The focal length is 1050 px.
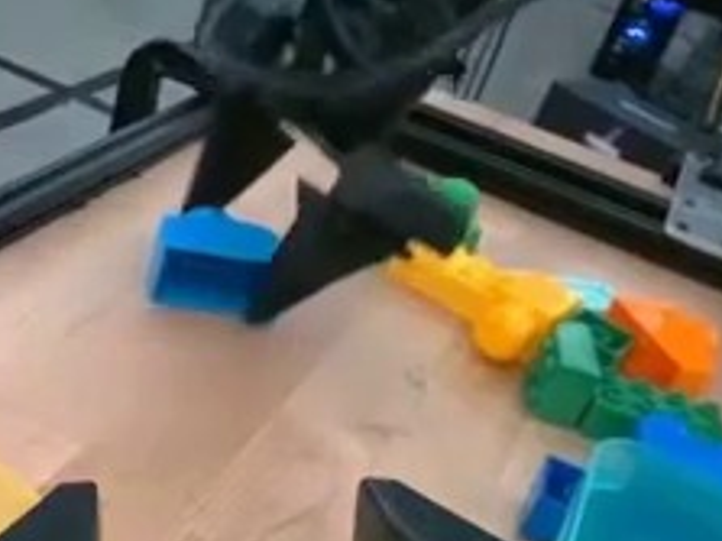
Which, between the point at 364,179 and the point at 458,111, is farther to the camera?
the point at 458,111

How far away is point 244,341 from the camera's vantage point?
49.2 cm

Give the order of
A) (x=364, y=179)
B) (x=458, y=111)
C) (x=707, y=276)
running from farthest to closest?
1. (x=458, y=111)
2. (x=707, y=276)
3. (x=364, y=179)

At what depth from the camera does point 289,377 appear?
47.8 centimetres

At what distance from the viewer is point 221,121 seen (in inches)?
21.04

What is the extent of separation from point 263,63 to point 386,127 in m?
0.069

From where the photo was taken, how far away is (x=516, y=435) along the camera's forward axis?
500mm

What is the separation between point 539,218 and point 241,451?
369mm

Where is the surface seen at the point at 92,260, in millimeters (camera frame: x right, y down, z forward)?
(-133, -5, 509)

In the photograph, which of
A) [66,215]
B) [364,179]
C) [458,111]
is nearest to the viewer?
[364,179]

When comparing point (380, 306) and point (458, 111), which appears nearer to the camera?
point (380, 306)

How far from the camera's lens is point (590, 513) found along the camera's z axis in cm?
40.4

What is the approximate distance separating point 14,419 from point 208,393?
9.0 cm

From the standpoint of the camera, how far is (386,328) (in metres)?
0.545

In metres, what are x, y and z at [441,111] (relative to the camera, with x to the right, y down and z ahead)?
(0.055, -0.116, 0.811)

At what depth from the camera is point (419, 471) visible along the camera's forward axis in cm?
45.0

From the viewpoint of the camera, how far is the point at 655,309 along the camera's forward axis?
591 mm

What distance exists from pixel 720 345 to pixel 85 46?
2866 millimetres

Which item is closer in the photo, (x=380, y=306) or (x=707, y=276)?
(x=380, y=306)

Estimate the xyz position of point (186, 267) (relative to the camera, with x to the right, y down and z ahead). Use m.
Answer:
(-0.083, -0.002, 0.493)

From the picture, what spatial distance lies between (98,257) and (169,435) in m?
0.135

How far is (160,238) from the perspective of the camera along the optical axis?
48.9 centimetres

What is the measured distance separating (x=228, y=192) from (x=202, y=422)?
155mm
